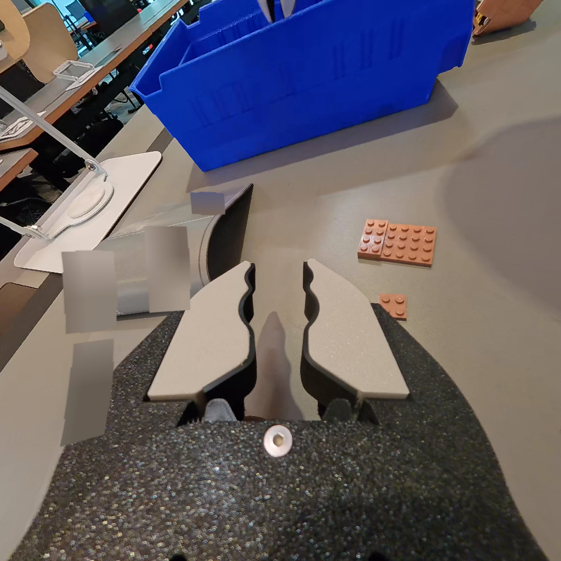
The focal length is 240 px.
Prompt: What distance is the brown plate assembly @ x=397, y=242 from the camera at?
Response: Roughly 170 millimetres.

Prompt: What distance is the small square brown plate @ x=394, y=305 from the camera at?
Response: Roughly 150 millimetres.

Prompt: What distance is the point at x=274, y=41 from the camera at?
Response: Roughly 190 millimetres.

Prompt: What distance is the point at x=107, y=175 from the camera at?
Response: Roughly 382 millimetres.

